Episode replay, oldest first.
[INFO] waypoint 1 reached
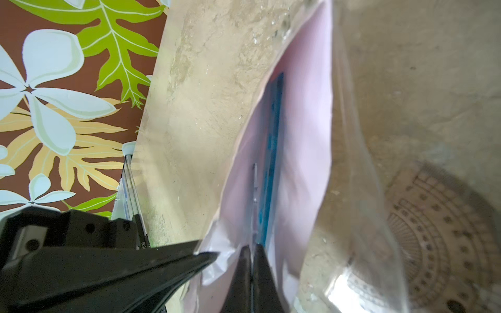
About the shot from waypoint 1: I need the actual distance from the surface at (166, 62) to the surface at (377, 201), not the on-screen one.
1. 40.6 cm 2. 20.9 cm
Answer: 1
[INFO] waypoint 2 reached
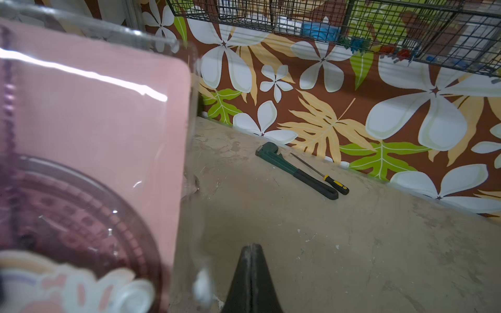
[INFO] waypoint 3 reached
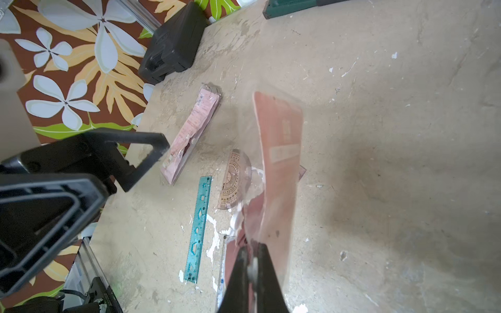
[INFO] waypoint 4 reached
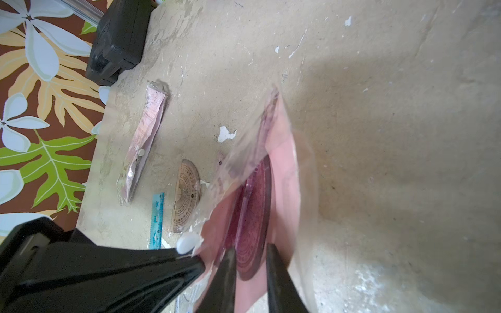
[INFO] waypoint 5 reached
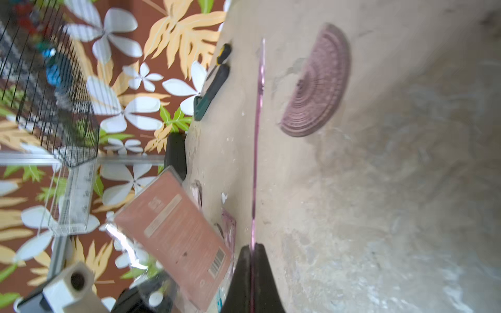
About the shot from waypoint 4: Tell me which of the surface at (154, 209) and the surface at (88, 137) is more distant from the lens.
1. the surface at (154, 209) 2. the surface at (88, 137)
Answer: 2
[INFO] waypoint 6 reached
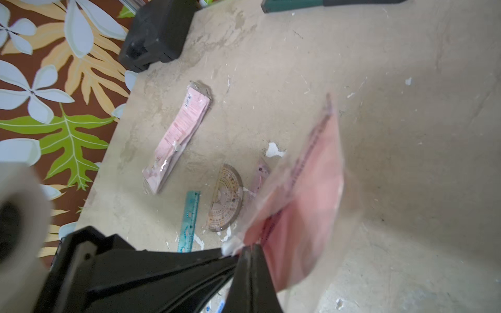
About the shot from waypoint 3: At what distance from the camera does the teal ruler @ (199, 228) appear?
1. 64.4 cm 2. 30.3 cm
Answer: 2
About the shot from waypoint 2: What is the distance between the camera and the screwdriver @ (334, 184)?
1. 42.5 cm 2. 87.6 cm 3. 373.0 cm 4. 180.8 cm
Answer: 1
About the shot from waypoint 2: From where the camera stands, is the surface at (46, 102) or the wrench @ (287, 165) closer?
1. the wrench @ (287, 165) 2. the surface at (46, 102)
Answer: 2
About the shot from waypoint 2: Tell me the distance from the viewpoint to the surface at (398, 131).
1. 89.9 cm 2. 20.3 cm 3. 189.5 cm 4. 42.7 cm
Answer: 4
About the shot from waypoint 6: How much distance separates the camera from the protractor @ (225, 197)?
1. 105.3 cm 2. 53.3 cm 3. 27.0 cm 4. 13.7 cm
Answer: 3
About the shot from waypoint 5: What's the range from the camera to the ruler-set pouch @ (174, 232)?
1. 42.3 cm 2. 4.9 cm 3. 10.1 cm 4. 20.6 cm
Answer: 4
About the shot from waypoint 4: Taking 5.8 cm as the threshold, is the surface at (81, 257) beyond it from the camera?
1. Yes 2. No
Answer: 1
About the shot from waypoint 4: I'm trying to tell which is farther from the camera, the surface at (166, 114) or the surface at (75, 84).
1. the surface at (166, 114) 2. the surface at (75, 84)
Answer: 2
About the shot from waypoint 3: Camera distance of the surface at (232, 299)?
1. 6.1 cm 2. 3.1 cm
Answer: 1
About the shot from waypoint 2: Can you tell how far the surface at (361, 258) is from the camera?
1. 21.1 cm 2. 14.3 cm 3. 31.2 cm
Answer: 3
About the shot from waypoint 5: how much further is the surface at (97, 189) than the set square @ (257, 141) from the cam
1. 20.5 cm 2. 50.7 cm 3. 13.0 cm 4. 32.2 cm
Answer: 2
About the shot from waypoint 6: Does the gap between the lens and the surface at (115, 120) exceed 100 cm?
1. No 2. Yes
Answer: 1
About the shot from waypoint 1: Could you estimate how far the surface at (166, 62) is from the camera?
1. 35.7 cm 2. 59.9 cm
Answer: 1
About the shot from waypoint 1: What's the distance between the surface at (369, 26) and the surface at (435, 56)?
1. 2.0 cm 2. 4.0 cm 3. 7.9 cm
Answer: 2
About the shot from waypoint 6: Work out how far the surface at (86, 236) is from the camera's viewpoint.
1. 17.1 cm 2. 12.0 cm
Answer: 2
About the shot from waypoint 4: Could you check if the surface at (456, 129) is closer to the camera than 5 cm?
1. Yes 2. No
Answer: 2
